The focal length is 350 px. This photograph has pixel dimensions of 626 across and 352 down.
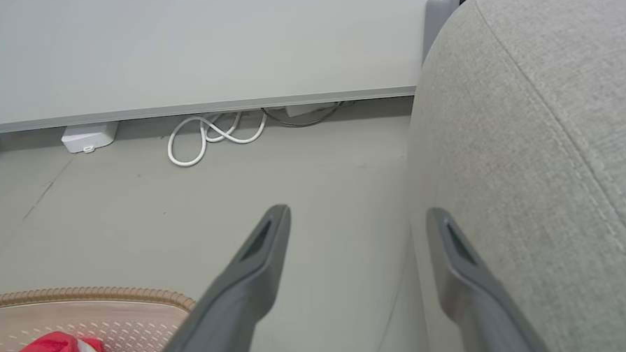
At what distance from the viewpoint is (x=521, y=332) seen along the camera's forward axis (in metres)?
0.06

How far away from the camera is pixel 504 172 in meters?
0.15

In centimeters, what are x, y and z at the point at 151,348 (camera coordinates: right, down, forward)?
(-16.7, 18.0, 36.3)

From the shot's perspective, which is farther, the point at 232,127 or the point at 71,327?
the point at 232,127

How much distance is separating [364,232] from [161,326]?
291 mm

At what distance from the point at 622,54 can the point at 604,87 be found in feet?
0.09

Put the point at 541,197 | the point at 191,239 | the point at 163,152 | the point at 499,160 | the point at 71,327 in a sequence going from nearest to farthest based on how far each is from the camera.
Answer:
the point at 541,197 → the point at 499,160 → the point at 71,327 → the point at 191,239 → the point at 163,152

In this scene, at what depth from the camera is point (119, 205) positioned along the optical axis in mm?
637

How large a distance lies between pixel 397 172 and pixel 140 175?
48.1cm

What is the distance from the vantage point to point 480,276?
0.07 metres

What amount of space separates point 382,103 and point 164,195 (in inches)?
18.47

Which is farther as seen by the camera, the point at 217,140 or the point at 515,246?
the point at 217,140

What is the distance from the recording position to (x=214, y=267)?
0.51 metres

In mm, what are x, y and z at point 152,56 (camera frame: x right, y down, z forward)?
(-272, -204, 633)

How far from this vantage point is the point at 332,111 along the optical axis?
2.435 ft

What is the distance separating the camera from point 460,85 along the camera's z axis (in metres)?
0.22

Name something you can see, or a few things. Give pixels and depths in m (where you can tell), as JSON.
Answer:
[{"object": "basket", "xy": [55, 296], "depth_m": 0.332}, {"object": "seat", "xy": [615, 126], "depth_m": 0.119}, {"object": "white box", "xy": [89, 137], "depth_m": 0.763}, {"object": "coiled white cable", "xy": [216, 132]}]

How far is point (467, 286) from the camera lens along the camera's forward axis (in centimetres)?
6.8
